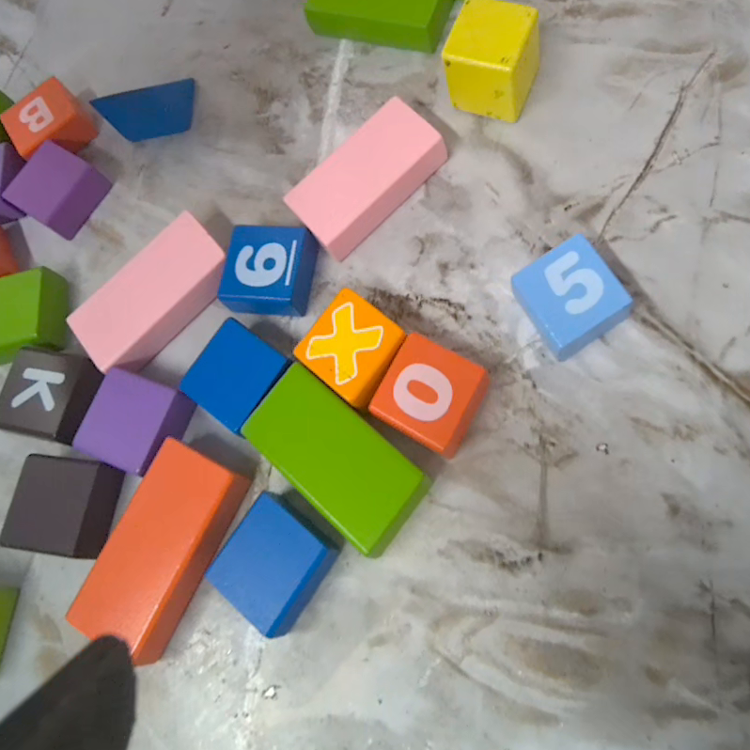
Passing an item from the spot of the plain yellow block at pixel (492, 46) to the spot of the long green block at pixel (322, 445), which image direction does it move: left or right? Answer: left
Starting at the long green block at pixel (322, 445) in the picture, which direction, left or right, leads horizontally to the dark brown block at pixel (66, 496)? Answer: left
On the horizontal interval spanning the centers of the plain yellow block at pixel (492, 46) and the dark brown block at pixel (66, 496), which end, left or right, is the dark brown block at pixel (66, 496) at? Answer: left
